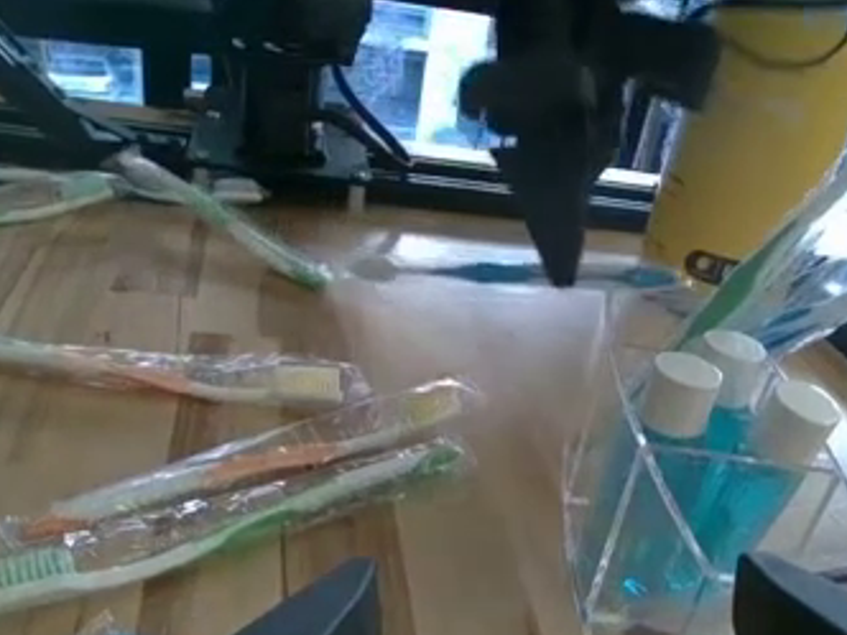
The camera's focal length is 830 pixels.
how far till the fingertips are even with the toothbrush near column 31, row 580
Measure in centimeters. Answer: 12.3 cm
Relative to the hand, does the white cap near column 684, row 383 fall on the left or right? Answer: right
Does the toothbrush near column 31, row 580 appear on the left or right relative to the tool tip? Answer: left
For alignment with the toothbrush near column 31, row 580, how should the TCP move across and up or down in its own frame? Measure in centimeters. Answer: left 15.2 cm, down 7.2 cm
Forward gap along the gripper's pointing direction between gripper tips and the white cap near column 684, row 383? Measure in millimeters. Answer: 122 mm
